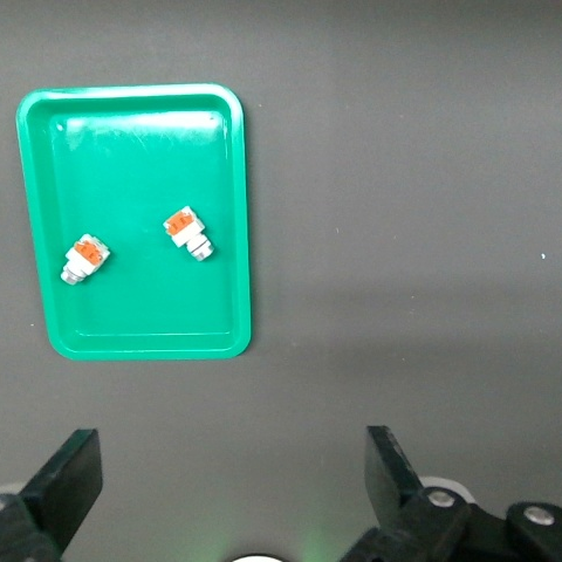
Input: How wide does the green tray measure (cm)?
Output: 26.3
